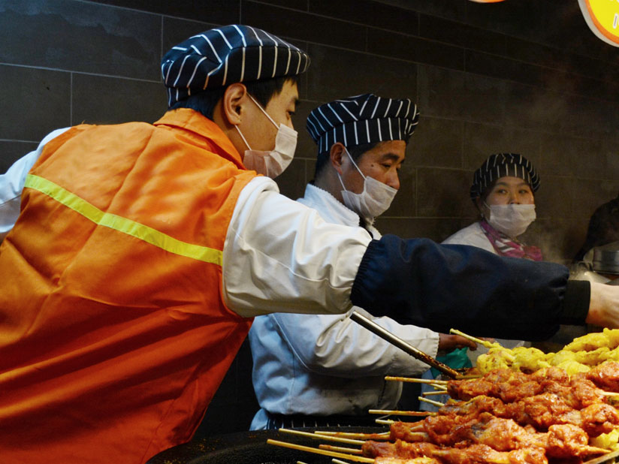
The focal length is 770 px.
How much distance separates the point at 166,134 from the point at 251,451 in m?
0.85

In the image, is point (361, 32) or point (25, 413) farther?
point (361, 32)

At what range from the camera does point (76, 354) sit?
1887 mm

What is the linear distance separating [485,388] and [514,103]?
14.6ft

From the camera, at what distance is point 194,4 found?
4.29 metres

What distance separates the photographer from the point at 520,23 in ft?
20.3

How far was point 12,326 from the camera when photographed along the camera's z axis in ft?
6.38

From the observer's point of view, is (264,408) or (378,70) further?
(378,70)

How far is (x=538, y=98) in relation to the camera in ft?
21.0

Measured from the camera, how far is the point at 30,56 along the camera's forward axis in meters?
3.78

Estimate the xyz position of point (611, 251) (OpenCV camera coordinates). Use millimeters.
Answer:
(1925, 127, 4825)

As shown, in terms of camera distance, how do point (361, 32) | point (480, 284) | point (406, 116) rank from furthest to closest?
point (361, 32)
point (406, 116)
point (480, 284)

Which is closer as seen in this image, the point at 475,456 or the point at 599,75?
the point at 475,456

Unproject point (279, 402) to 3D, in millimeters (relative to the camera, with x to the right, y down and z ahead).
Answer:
(-128, 753, 3443)

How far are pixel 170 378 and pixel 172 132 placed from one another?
631 millimetres

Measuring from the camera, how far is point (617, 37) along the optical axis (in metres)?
3.62

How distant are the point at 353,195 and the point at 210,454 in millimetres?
2303

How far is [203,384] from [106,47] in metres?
2.47

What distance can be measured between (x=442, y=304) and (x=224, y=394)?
9.63ft

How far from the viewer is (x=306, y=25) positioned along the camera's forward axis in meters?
4.77

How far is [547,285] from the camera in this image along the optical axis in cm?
173

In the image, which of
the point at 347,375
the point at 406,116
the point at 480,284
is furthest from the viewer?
the point at 406,116

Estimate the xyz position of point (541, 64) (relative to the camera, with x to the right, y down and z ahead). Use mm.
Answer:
(1948, -1410, 6400)
